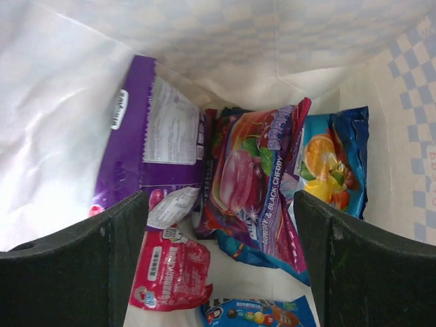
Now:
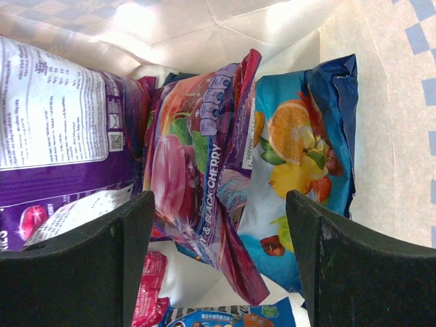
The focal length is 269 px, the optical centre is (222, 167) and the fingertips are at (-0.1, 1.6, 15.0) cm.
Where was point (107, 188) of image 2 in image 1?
[191, 185]
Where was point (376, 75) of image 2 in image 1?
[379, 120]
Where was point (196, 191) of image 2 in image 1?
[261, 188]
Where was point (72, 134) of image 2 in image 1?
[180, 144]
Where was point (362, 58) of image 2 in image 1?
[371, 108]
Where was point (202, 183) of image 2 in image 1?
[267, 182]
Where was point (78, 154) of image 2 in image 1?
[182, 158]
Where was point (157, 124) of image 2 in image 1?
[228, 142]
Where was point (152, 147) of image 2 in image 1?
[223, 158]
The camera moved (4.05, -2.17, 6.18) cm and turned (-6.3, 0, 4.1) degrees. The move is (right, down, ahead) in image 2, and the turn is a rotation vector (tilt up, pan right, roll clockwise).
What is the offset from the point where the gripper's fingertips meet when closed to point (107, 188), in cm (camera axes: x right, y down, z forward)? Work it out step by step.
In image 1: (191, 185)
Lens distortion: small
Without the rotation = (191, 185) rotated by (6.3, 0, -4.1) degrees = (191, 158)
Disparity in x = 191 − 107 = 84 px
Pixels from centre = 191 − 222 = -31 px
Depth = (focal length × move right − pixels from centre × move ahead) / disparity = (269 × 4.05 − (-31) × 6.18) / 84 = (1089.45 − (-191.58)) / 84 = 1281.03 / 84 = 15.3 cm
Right of the camera = (x − centre x) × depth / focal length = (107 − 222) × 15.3 / 269 = -6.5 cm
Down from the camera = (y − centre y) × depth / focal length = (188 − 167) × 15.3 / 269 = 1.2 cm
From the fingertips = (right, down, depth) − fingertips = (-6.5, 1.2, 15.3) − (-0.1, 1.6, 15.0) = (-6.4, -0.4, 0.3) cm
Between the fingers? no
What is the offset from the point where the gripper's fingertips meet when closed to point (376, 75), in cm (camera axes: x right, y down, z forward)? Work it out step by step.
In image 1: (379, 120)
Lens distortion: small
Without the rotation = (379, 120) rotated by (6.3, 0, -4.1) degrees = (378, 77)
Disparity in x = 378 − 376 = 2 px, too small to triangulate
Depth ≈ 28.1 cm
Right of the camera ≈ 16.3 cm
Down from the camera ≈ -9.8 cm
From the fingertips = (right, down, depth) − fingertips = (16.3, -9.8, 28.1) − (-0.1, 1.6, 15.0) = (16.4, -11.4, 13.1) cm
Between the fingers? no
